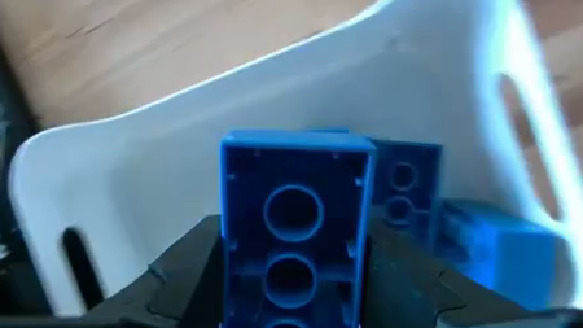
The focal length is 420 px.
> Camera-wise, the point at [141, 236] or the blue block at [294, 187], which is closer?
blue block at [294, 187]
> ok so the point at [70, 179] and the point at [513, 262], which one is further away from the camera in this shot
point at [70, 179]
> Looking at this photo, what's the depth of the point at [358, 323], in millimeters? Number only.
90
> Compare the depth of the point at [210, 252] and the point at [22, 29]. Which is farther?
point at [22, 29]
